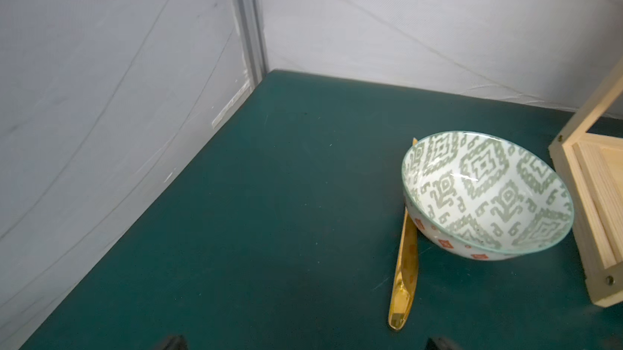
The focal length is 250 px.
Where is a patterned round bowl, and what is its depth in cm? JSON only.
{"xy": [488, 202], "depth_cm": 23.1}
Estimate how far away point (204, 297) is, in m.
0.21
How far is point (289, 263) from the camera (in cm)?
22.4
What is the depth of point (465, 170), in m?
0.24
